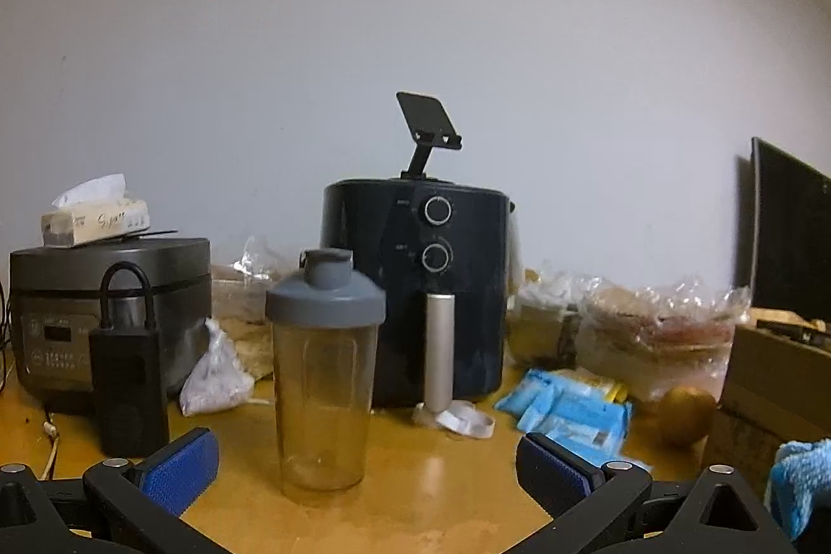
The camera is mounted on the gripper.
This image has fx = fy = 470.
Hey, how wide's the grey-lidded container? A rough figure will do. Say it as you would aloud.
eight centimetres
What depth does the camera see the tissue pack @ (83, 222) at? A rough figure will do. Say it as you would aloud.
forty-seven centimetres
